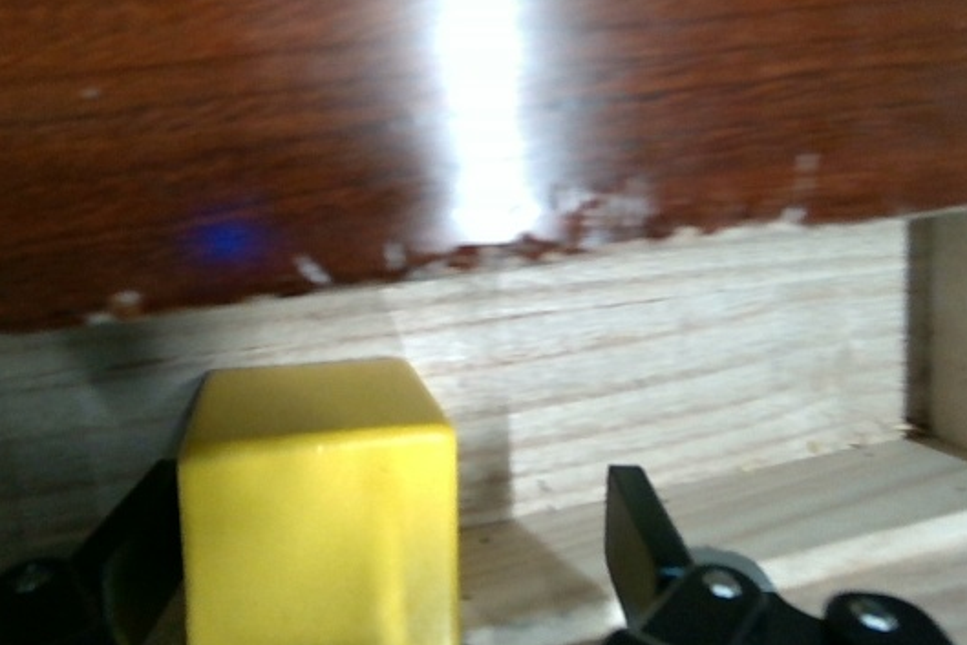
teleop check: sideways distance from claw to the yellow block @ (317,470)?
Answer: left by 12mm
